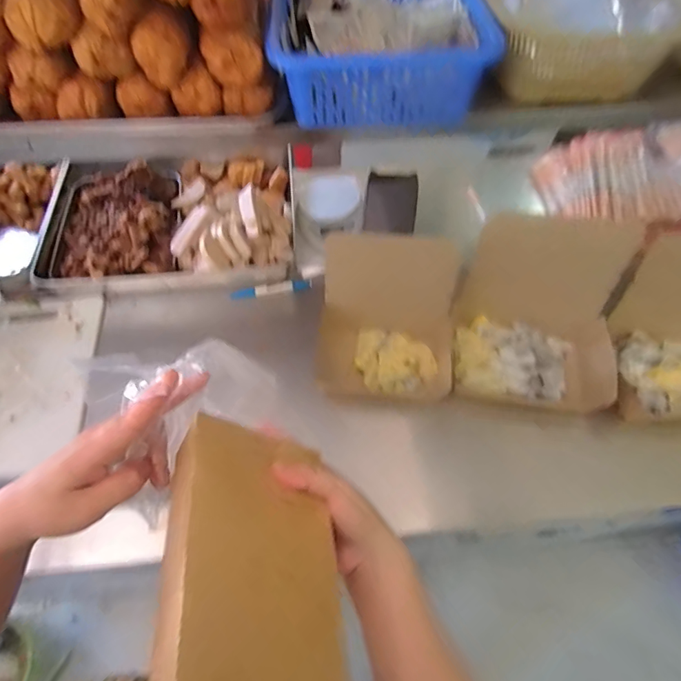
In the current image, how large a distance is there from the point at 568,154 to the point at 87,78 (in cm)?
81.6

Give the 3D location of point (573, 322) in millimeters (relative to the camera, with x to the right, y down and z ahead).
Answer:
(349, -27, 676)

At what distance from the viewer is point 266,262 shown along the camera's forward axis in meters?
0.714

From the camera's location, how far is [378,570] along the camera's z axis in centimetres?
36.2

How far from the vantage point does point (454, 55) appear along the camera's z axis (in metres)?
0.443

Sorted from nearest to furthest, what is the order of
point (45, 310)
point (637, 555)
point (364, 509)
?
point (364, 509)
point (45, 310)
point (637, 555)

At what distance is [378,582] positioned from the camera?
35.9 centimetres

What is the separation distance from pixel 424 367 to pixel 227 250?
35.7 centimetres

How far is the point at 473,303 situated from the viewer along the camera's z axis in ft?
2.242

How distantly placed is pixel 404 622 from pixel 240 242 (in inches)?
21.90

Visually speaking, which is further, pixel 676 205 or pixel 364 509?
pixel 676 205

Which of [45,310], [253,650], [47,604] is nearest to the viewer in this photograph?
[253,650]

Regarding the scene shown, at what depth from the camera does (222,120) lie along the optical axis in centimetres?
46.9

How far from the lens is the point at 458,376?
0.660 meters

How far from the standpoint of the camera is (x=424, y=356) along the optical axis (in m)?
0.672

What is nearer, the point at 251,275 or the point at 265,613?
the point at 265,613

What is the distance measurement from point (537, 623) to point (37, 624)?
144.4 centimetres

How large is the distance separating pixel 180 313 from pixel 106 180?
27.8cm

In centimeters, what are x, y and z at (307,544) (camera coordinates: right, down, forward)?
(-2.4, 15.0, 33.2)

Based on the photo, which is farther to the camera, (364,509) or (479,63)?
(479,63)

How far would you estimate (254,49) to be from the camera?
440 mm

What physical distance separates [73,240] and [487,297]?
68.5cm

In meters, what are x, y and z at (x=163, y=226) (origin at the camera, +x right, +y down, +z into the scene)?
(-0.298, -0.192, 0.761)
